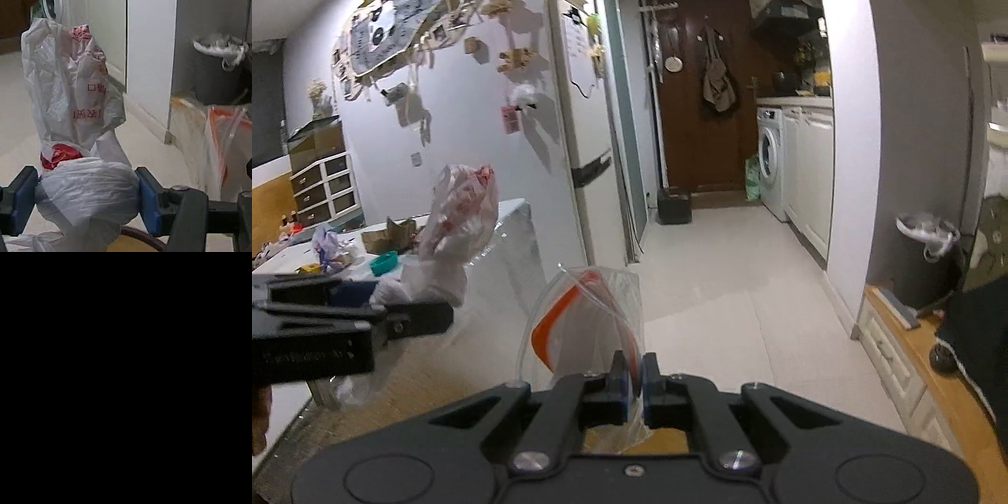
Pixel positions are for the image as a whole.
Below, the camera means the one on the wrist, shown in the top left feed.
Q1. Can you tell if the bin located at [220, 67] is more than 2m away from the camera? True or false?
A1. False.

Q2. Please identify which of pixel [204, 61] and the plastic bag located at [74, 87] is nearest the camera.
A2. The plastic bag located at [74, 87].

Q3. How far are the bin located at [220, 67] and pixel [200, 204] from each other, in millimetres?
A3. 1255mm.

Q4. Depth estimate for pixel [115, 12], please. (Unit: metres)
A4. 1.775m.

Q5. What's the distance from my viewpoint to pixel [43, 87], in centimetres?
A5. 15.7cm.

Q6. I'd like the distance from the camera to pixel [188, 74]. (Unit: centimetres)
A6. 144.0cm.

